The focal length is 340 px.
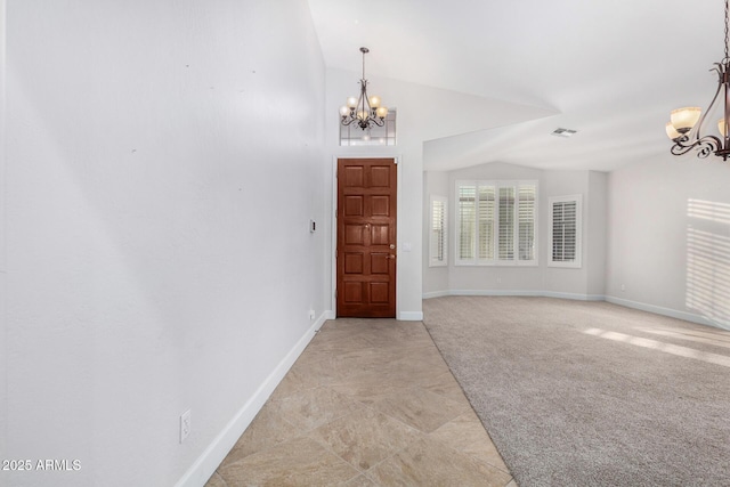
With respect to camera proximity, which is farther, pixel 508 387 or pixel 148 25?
pixel 508 387

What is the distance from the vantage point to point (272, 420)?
2.22 metres

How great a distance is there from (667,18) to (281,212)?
3721 millimetres

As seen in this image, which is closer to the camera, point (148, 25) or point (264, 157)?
point (148, 25)

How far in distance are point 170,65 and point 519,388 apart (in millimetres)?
3158

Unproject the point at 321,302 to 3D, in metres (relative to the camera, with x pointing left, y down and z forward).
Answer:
(0.63, 0.85, 4.79)

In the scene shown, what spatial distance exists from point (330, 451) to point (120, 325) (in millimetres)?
1343

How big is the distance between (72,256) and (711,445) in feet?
10.9

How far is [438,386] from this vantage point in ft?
9.19

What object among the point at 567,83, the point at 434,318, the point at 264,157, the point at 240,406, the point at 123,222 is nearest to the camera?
the point at 123,222

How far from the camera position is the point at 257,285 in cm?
233

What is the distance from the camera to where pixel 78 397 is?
0.98 meters

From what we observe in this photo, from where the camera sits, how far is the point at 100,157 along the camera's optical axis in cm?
106

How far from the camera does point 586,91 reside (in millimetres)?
4121

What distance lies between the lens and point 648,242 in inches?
247

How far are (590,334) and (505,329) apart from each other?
1.07m

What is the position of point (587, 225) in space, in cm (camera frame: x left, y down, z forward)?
(-482, -39, 725)

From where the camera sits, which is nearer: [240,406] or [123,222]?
[123,222]

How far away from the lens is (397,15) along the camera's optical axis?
363 centimetres

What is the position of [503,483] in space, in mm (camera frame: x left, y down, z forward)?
(-693, 1197, 1677)

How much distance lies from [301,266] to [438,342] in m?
1.88

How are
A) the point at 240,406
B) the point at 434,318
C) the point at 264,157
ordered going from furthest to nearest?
the point at 434,318, the point at 264,157, the point at 240,406

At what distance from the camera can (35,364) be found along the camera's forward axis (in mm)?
861
